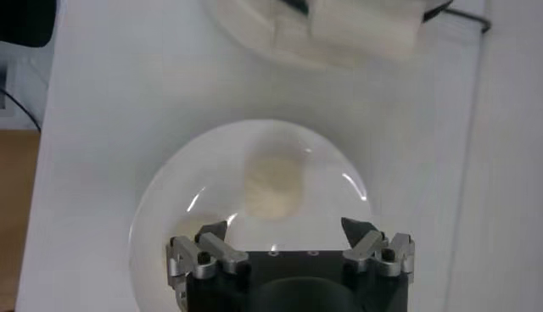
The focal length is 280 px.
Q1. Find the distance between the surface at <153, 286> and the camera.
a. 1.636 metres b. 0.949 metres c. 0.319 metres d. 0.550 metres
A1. c

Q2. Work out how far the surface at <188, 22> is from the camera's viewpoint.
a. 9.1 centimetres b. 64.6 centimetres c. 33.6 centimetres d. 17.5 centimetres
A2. c

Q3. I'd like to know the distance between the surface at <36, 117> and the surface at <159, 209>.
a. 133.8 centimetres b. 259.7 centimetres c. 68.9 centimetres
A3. c

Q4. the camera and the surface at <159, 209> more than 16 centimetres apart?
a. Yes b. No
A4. a

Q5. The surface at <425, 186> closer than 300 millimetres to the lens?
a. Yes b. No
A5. b

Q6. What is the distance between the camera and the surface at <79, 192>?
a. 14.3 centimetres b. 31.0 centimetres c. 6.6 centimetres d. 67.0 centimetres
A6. b

